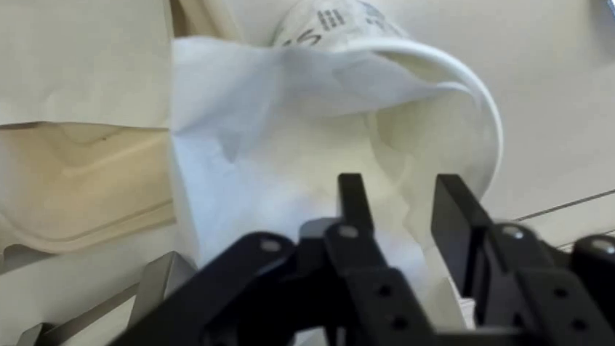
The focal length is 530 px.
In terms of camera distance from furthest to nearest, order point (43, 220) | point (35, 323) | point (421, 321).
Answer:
point (35, 323) → point (43, 220) → point (421, 321)

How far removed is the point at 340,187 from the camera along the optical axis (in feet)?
0.51

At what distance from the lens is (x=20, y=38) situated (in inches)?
9.99

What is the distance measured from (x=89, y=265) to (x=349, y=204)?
25.6 centimetres

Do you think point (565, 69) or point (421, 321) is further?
point (565, 69)

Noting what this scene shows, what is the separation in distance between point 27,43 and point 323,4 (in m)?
0.14

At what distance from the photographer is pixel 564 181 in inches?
12.79

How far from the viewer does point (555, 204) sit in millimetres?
335

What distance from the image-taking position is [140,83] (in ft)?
0.89

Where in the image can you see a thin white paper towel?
[240,111]

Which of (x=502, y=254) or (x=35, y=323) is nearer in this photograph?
(x=502, y=254)

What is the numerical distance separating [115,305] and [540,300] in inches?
12.33

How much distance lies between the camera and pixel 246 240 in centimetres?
12.1

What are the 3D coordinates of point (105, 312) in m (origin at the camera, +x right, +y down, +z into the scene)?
(-0.133, 0.092, 0.353)

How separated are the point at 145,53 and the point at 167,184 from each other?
0.220 feet

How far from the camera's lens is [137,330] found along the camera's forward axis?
0.09 meters

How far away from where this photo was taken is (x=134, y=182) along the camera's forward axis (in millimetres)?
285

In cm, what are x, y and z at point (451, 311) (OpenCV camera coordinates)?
(9.2, 8.9, 34.8)
